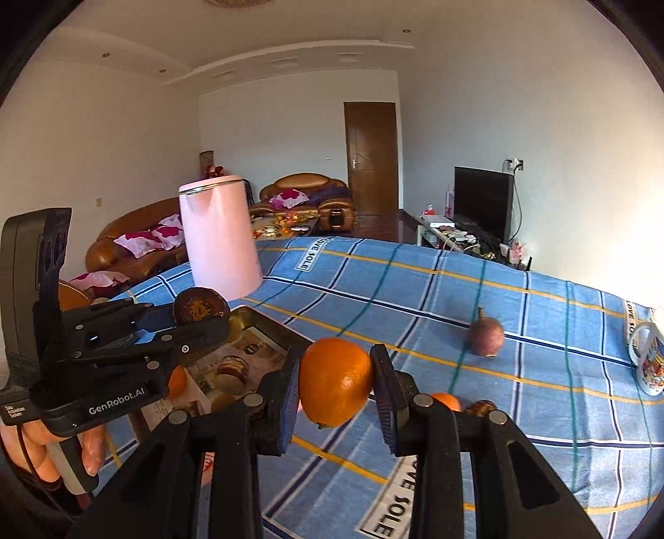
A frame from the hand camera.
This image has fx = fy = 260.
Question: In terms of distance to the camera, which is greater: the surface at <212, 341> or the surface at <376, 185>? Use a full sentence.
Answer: Comparing the surface at <376, 185> and the surface at <212, 341>, the more distant object is the surface at <376, 185>.

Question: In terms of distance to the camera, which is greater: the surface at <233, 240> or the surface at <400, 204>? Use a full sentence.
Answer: Comparing the surface at <400, 204> and the surface at <233, 240>, the more distant object is the surface at <400, 204>.

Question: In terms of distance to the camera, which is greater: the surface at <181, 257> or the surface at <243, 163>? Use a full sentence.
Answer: Comparing the surface at <243, 163> and the surface at <181, 257>, the more distant object is the surface at <243, 163>.

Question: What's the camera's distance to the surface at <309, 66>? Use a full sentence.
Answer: Looking through the camera, the surface at <309, 66> is about 3.00 m away.

